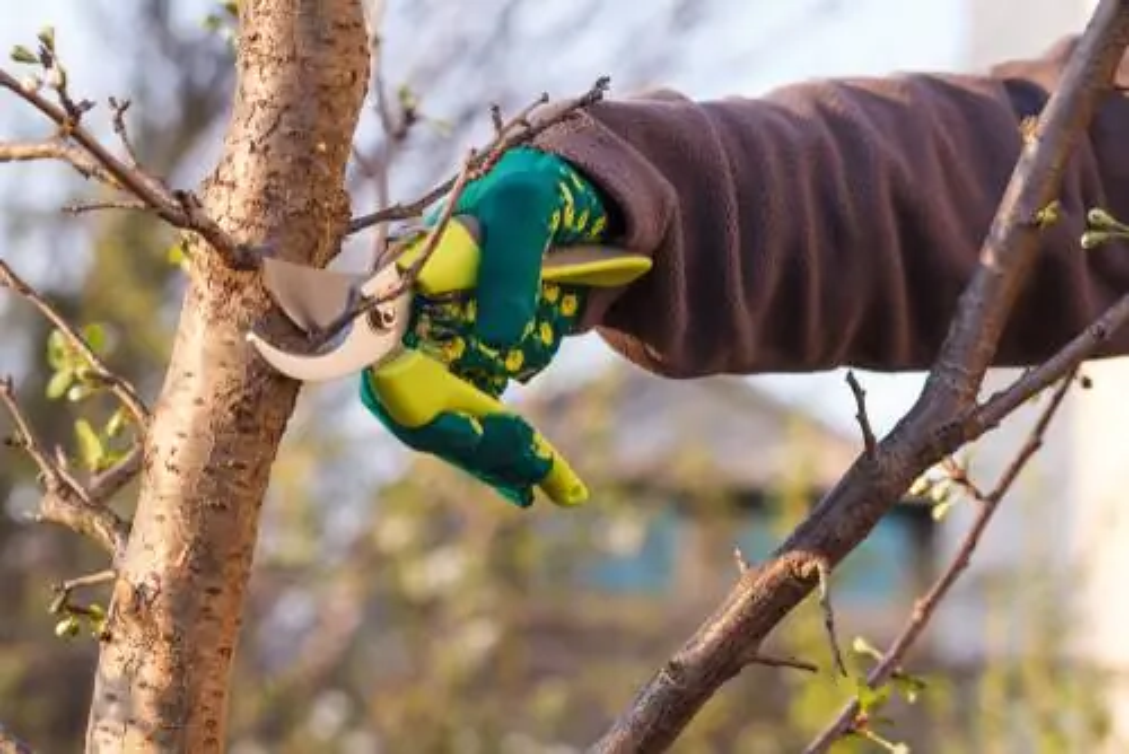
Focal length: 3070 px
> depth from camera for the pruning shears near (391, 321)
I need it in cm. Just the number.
151.4
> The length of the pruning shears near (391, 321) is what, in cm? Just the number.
19.7
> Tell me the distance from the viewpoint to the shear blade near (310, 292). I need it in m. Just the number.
1.534
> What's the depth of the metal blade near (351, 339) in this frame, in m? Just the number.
1.506
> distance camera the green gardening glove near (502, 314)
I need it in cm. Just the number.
152.6
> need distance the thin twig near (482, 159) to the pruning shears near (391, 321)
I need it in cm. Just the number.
9.7
